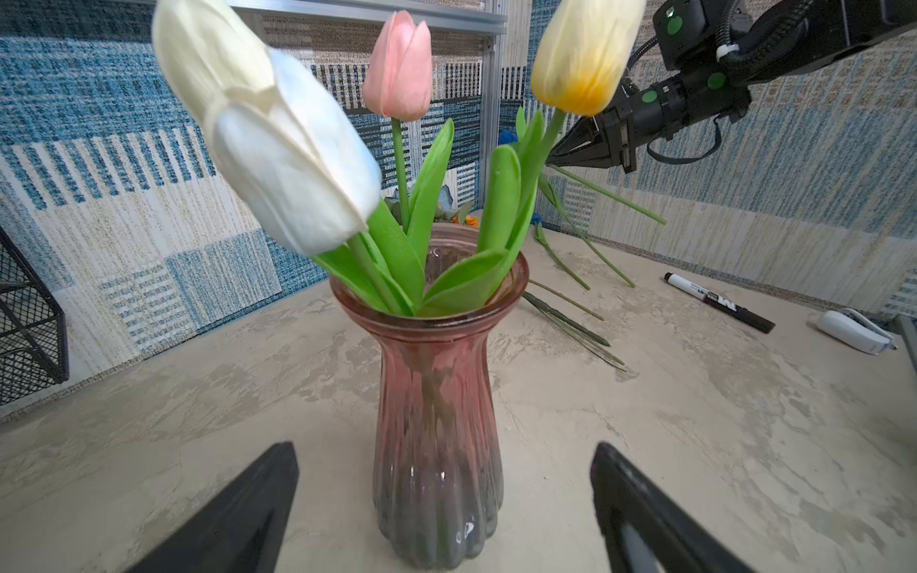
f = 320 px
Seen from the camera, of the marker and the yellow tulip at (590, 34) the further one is the marker.
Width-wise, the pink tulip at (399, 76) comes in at 1.2 in.
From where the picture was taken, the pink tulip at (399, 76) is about 6.1 in away.
